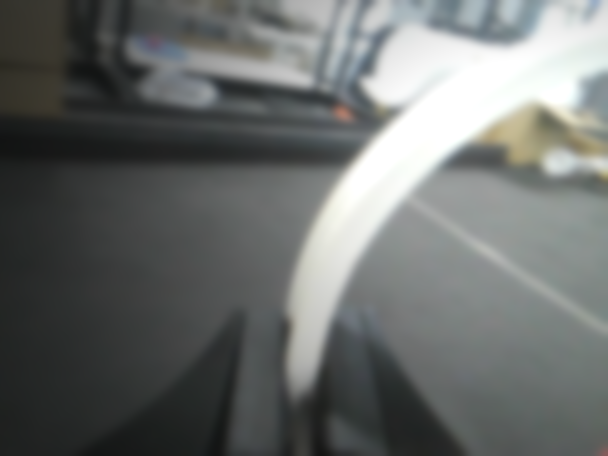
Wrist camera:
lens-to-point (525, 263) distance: 101 centimetres
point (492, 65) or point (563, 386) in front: point (492, 65)
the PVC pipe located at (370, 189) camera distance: 10 centimetres
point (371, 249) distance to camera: 90 centimetres
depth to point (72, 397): 46 centimetres
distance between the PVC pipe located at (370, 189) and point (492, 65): 4 centimetres
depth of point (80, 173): 91 centimetres
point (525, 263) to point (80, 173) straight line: 93 centimetres
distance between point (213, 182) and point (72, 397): 62 centimetres
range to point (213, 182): 103 centimetres
